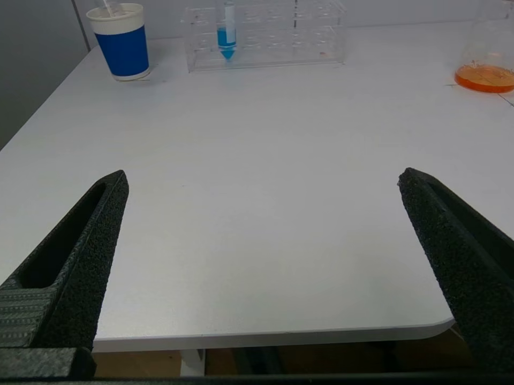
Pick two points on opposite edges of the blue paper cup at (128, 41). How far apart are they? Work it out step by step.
Real size ≈ 6.5 cm
Endpoints: (100, 46), (146, 38)
Size in the image = √((146 − 100)² + (46 − 38)²) = 47 px
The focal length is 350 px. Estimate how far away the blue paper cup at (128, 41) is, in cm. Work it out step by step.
Distance from the camera = focal length × real size / size in the image = 350 × 6.5 / 47 = 48.4 cm
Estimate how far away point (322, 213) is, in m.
0.291
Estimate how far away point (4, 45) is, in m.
0.737
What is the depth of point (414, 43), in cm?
56.7
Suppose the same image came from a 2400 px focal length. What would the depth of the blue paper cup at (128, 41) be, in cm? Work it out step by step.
Distance from the camera = focal length × real size / size in the image = 2400 × 6.5 / 47 = 331.9 cm
